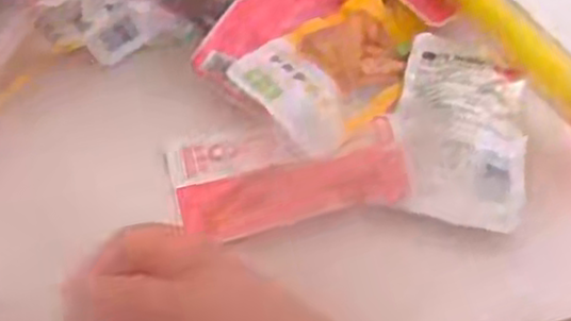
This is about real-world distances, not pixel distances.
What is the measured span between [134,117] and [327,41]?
0.433ft

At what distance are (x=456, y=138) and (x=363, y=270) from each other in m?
0.11

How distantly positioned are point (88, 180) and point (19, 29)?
0.378 feet

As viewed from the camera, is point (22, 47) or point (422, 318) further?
point (22, 47)

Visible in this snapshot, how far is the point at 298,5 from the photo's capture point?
512 mm

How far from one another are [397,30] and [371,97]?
0.211 ft

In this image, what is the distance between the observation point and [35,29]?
48.7 centimetres

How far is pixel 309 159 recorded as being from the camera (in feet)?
1.52

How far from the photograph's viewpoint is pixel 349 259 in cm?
41.4

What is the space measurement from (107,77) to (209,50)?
0.220 ft

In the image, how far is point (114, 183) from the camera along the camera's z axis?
1.476 feet

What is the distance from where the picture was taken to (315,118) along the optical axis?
0.47 m

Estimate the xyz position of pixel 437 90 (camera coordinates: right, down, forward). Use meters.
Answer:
(0.093, -0.043, 0.495)

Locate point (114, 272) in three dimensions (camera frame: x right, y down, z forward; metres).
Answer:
(-0.068, 0.045, 0.313)

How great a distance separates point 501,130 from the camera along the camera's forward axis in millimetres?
471

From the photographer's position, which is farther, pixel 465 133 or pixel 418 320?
pixel 465 133

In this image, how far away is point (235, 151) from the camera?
1.511ft

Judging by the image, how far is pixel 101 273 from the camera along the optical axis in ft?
1.02

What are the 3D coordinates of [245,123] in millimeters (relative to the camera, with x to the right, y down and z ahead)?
(-24, -22, 470)
